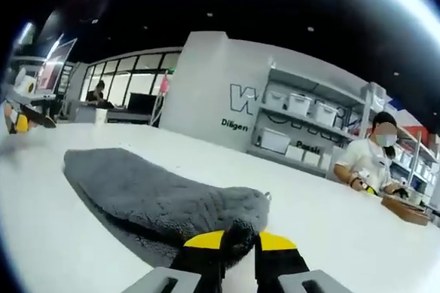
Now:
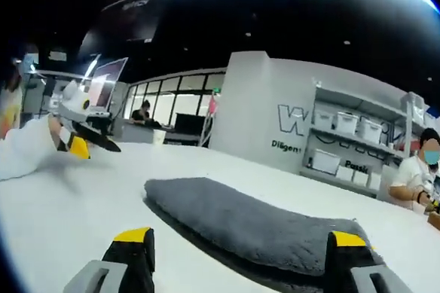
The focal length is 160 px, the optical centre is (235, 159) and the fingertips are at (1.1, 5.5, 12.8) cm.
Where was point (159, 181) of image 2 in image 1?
[77, 151]
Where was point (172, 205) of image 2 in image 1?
[79, 172]
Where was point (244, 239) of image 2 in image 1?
[126, 203]
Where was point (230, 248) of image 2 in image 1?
[112, 210]
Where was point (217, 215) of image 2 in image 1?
[113, 181]
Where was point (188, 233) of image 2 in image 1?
[87, 199]
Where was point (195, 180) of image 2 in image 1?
[108, 150]
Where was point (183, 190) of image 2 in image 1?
[94, 159]
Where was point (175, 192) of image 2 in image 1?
[85, 161]
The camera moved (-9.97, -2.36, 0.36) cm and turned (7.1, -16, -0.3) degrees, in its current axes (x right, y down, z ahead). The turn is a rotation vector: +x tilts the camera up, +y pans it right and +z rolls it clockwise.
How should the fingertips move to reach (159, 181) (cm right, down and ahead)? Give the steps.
In image 1: (77, 151)
Lens distortion: too large to triangulate
Depth by eye ≈ 25.9 cm
Right of the camera ≈ -13.4 cm
Down from the camera ≈ 3.8 cm
From the fingertips = (right, down, depth) − fingertips = (-13.4, 3.8, 25.9) − (1.1, 5.5, 12.8) = (-14.5, -1.7, 13.1) cm
If I closed now, would that point be between the fingertips? no
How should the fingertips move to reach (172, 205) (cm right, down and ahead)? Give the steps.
In image 1: (79, 172)
Lens distortion: too large to triangulate
Depth by eye ≈ 20.6 cm
Right of the camera ≈ -8.7 cm
Down from the camera ≈ 6.4 cm
From the fingertips = (right, down, depth) − fingertips = (-8.7, 6.4, 20.6) − (1.1, 5.5, 12.8) = (-9.8, 0.9, 7.8) cm
If I closed now, would that point be between the fingertips? no
